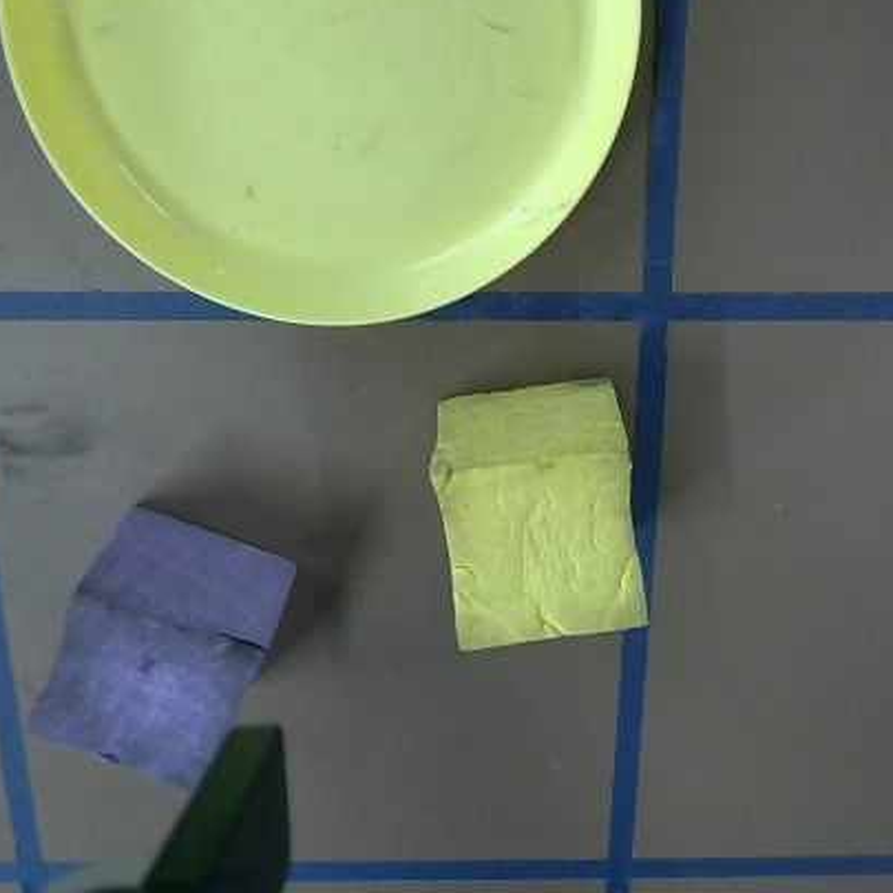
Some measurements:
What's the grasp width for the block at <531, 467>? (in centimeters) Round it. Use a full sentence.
The span of the block at <531, 467> from edge to edge is 5 cm.
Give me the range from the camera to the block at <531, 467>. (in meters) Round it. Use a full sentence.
The camera sees the block at <531, 467> at a depth of 0.30 m.
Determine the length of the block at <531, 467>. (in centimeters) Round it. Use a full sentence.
A ruler laid along the block at <531, 467> would read about 8 cm.
